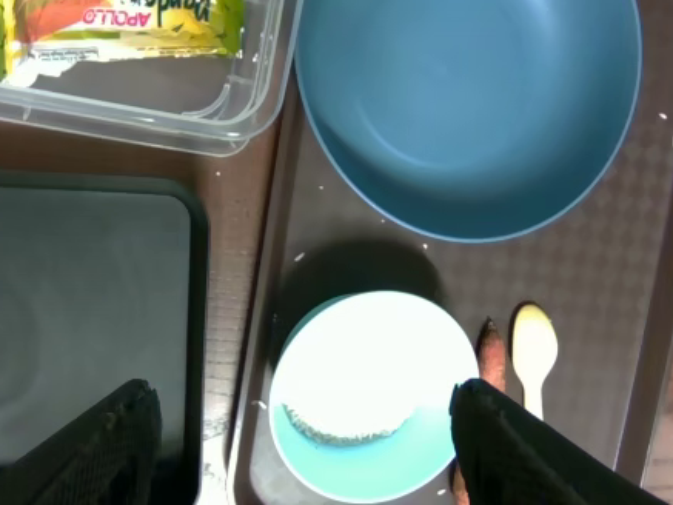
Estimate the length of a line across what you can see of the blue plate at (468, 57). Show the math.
Real span: about 19.0 cm
Opposite edges: (302, 96), (635, 96)
Span in pixels = 635 - 302 = 333 px
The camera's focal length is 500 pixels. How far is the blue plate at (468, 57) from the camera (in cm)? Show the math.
Depth = focal length * real span / span in pixels = 500 * 19.0 / 333 = 28.5 cm
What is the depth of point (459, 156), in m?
0.316
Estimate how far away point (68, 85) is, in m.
0.266
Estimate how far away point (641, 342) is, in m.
0.359
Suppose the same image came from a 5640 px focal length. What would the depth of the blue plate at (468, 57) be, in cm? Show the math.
Depth = focal length * real span / span in pixels = 5640 * 19.0 / 333 = 321.8 cm
